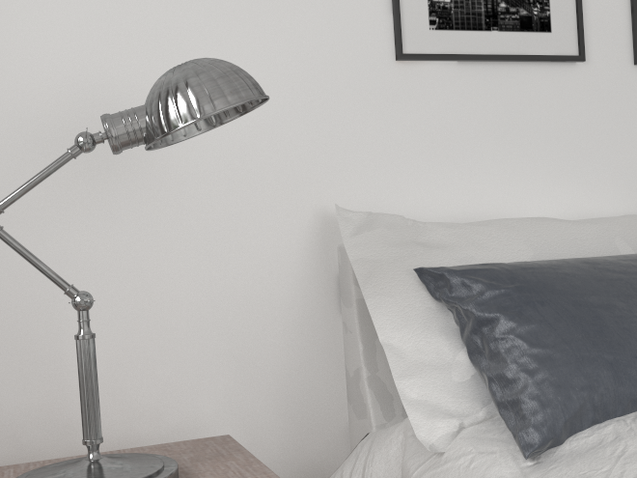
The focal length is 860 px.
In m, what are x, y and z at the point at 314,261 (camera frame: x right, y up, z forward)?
(-0.01, -0.05, 2.03)

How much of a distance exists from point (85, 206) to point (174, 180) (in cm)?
20

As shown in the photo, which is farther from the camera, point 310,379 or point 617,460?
point 310,379

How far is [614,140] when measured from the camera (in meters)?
2.32

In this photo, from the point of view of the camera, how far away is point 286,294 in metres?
2.01

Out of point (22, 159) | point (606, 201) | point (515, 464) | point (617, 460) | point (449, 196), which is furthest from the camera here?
point (606, 201)

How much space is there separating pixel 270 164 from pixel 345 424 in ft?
2.11

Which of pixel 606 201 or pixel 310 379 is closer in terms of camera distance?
pixel 310 379

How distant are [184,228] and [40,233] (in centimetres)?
31

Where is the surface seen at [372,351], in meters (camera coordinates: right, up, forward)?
(0.12, -0.26, 1.94)

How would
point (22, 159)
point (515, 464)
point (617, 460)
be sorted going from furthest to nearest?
point (22, 159), point (515, 464), point (617, 460)

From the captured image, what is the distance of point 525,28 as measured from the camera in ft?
7.31

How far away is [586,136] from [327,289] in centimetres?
83

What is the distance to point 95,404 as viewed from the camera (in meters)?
1.39

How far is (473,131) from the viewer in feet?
7.15

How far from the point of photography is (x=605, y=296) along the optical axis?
63.9 inches

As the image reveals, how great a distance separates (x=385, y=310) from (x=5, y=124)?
889 millimetres

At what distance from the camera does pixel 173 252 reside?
1.92 meters

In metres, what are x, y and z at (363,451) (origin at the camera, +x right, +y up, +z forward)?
(0.10, -0.45, 1.81)

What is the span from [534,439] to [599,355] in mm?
207

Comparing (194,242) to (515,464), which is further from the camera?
(194,242)

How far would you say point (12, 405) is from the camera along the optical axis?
1805 millimetres

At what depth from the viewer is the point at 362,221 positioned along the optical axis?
1.95 metres
